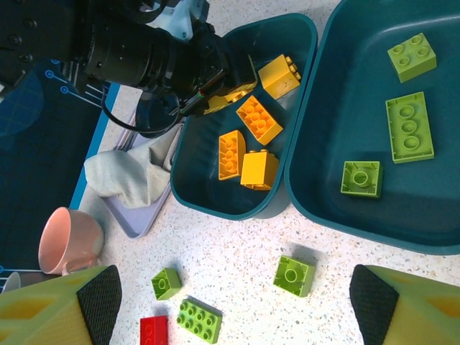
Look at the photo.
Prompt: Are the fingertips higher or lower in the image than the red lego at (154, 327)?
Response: higher

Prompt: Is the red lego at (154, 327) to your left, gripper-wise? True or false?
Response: true

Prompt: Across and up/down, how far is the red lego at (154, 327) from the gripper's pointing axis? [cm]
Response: 10.5cm to the left; 27.4cm down

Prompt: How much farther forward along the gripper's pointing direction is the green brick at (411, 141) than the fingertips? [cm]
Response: 17.7cm

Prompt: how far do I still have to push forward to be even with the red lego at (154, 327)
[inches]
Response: 6.9in

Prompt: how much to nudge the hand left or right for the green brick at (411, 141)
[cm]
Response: 16.4cm to the right

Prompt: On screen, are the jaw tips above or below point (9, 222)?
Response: below

